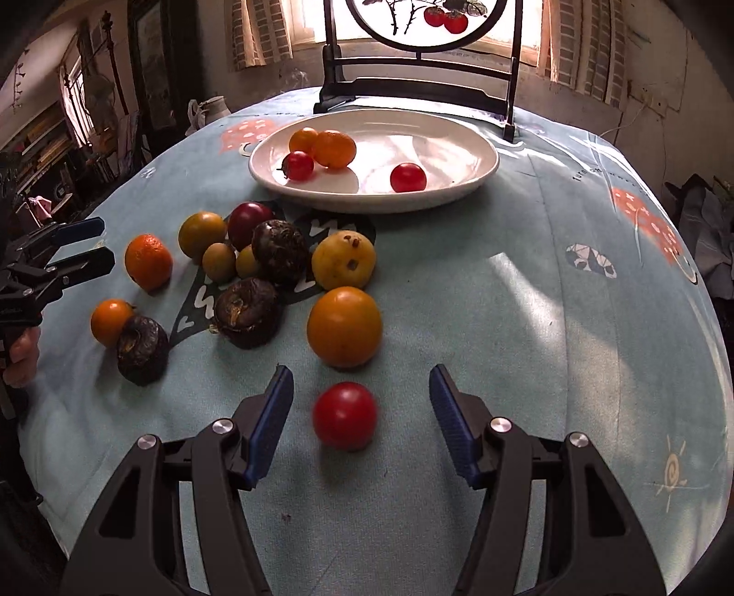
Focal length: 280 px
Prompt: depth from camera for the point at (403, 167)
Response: 8.2 in

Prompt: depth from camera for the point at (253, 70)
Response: 38.7 in

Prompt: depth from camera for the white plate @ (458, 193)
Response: 7.5 in

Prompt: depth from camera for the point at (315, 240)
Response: 8.2 in

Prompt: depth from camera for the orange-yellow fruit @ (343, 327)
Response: 5.0 in

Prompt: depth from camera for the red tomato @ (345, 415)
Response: 4.2 in

